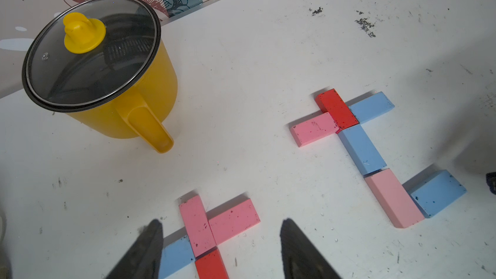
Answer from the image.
The gripper should point straight at the yellow pot at (122, 89). How far must it move in each in-plane direction?
[A] right by 104 millimetres, up by 15 millimetres
[B] left by 104 millimetres, up by 15 millimetres
B
Advance the TCP 80 millimetres along its approach direction: would it remain short of the yellow pot at (122, 89)?
[A] No
[B] Yes
B
